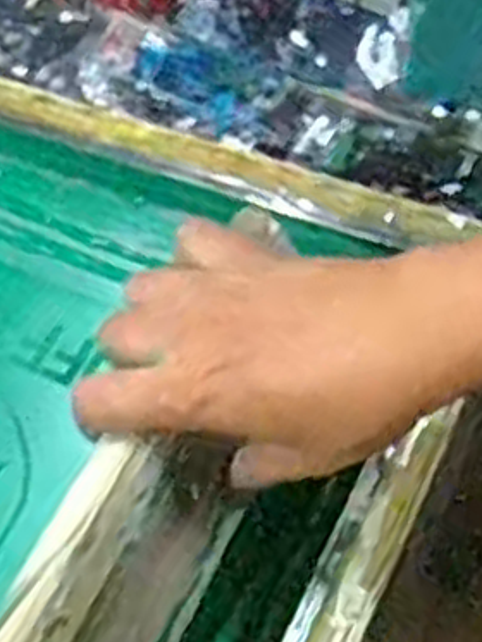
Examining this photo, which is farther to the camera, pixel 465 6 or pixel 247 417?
pixel 465 6

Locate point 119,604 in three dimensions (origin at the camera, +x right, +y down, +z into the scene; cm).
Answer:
(-4.6, 10.9, 46.1)

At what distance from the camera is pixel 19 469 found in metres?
0.637

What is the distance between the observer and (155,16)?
30.60 inches

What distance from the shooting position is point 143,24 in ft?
2.559

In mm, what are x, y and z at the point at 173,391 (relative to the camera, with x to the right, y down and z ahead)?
(-25, 25, 432)

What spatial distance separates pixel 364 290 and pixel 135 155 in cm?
24.7

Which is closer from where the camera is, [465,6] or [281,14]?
[465,6]

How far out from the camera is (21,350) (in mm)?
664

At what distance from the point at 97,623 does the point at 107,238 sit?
27.3 centimetres

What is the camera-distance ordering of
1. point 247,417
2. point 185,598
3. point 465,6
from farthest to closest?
point 465,6 → point 185,598 → point 247,417

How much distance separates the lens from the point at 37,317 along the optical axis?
0.667 meters

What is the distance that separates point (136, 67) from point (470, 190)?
0.239 meters

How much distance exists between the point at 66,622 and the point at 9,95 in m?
0.361

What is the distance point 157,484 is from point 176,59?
38.7 cm

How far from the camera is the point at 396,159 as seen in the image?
0.737m

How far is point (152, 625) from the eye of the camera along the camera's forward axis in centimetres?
47.2

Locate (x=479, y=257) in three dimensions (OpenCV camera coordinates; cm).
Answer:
(8.9, -2.4, 42.5)

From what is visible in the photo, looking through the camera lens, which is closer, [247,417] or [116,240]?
[247,417]

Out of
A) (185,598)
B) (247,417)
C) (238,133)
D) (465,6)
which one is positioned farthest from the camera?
(238,133)

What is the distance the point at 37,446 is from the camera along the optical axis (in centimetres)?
63.6

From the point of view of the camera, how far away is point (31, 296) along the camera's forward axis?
67.5cm

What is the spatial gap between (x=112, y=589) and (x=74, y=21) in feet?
1.510
